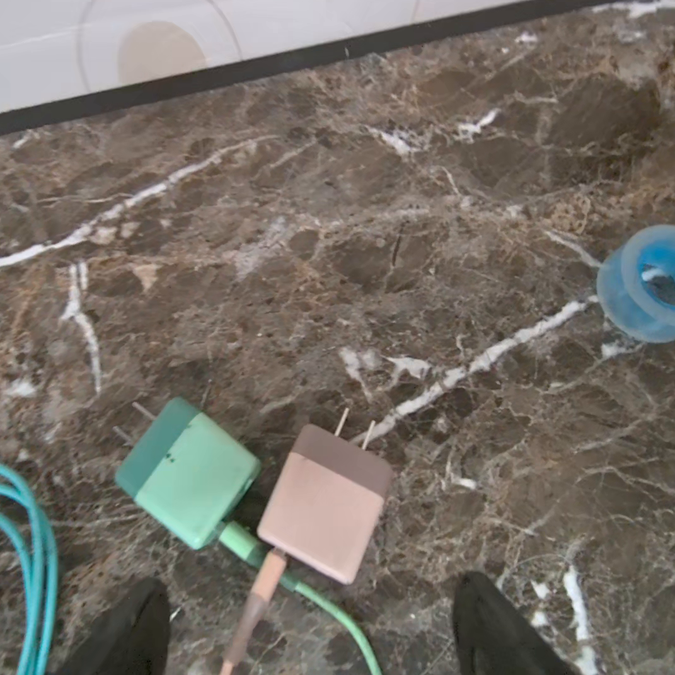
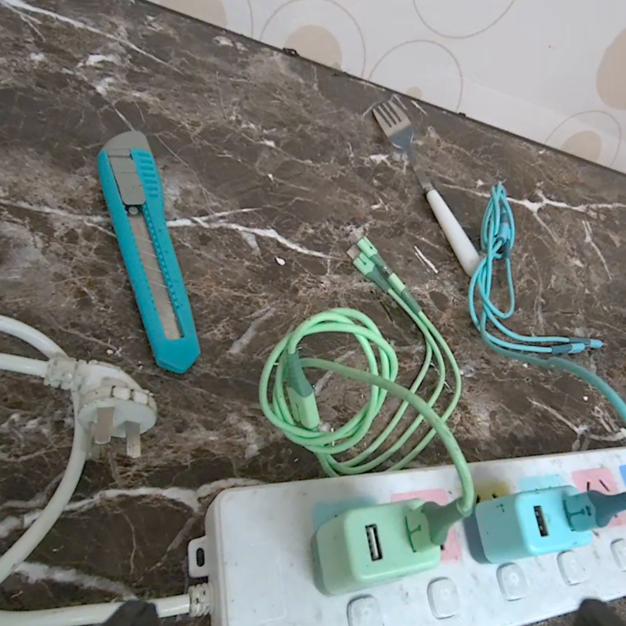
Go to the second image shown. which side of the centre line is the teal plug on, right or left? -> Right.
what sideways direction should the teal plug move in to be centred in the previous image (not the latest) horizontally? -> Right.
